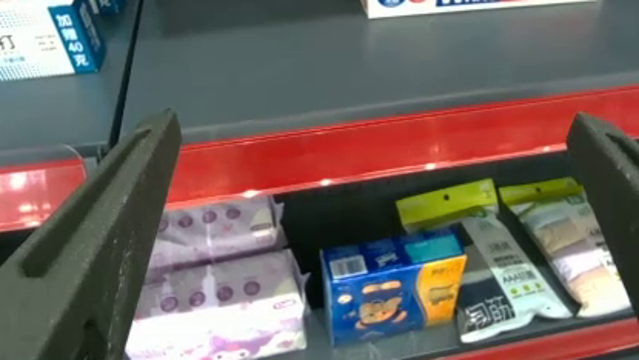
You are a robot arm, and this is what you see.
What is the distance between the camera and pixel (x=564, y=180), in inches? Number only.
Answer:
32
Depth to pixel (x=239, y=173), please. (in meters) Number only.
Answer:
0.32
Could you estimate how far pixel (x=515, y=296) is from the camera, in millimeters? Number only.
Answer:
646
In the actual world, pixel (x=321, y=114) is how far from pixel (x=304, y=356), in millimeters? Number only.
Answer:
425
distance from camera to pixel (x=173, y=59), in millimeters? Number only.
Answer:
377
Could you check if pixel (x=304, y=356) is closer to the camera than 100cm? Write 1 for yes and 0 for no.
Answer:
1
